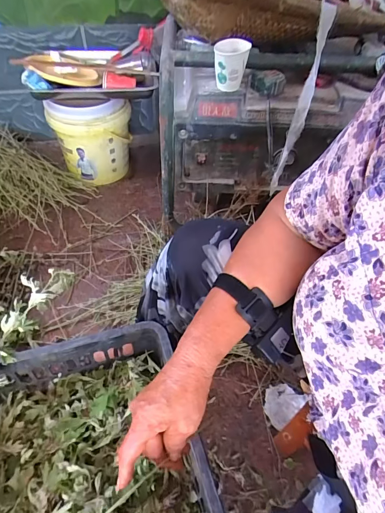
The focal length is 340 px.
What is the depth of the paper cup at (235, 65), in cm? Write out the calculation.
Opposite edges: (235, 38), (221, 91)
Actual size ≈ 12.0 cm
Apparent size = sqrt((235 - 221)^2 + (91 - 38)^2) = 55 px
Depth = focal length * actual size / apparent size = 340 * 12.0 / 55 = 74.2 cm
